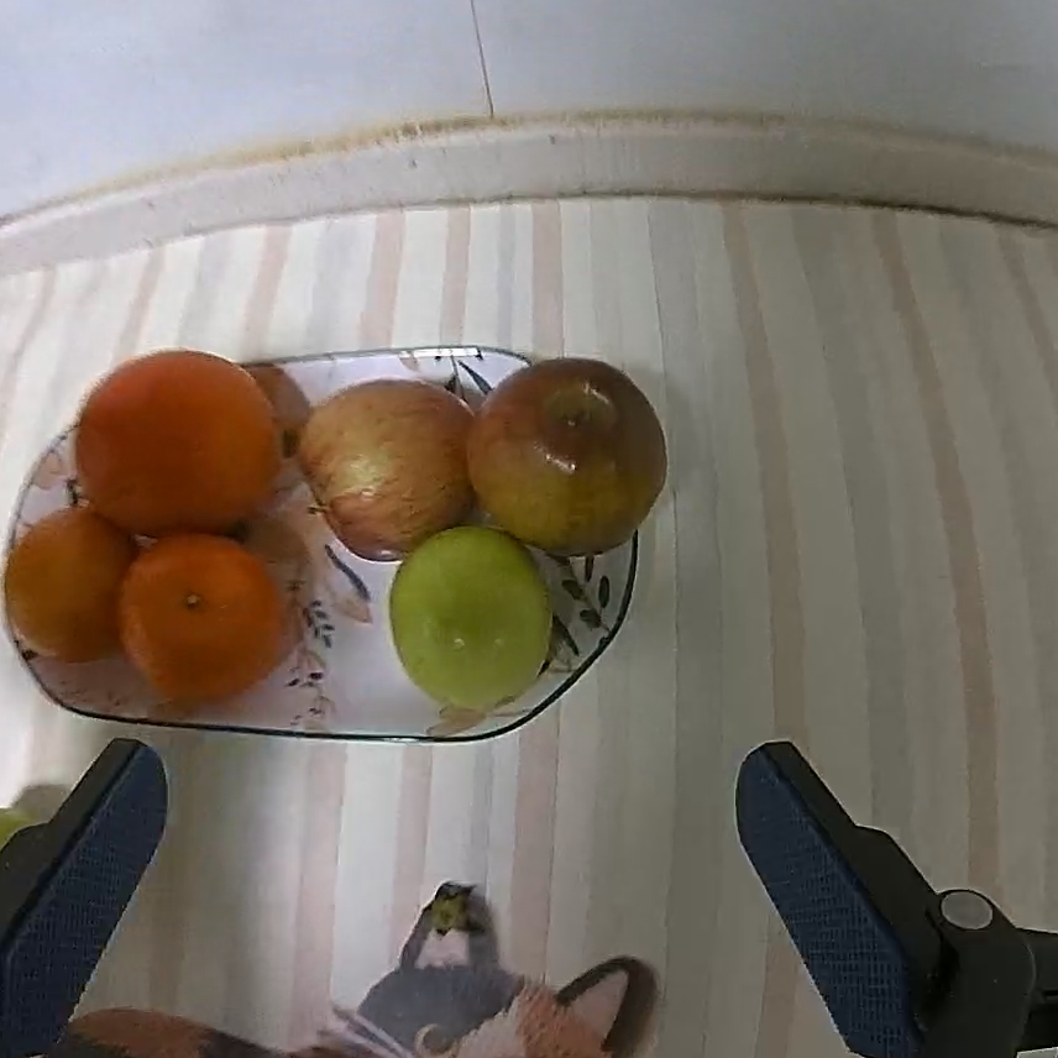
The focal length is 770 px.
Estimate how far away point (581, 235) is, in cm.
35.6
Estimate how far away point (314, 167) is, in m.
0.36
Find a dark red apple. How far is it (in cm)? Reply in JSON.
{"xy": [566, 449], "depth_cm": 23.0}
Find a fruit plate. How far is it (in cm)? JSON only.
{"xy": [340, 682], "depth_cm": 28.6}
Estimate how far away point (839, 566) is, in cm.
27.9
